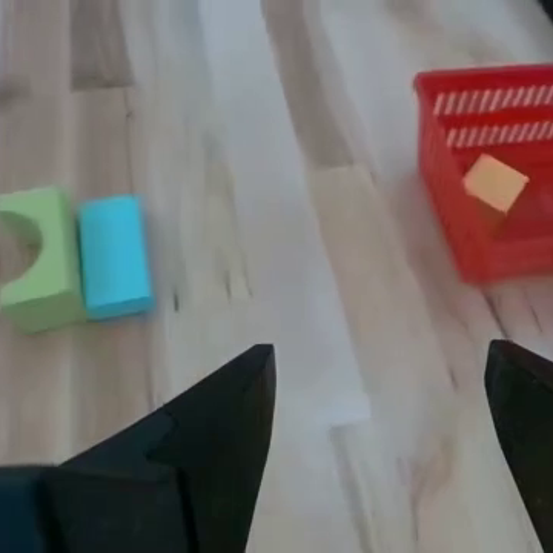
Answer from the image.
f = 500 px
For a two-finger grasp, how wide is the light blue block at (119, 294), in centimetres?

3.0

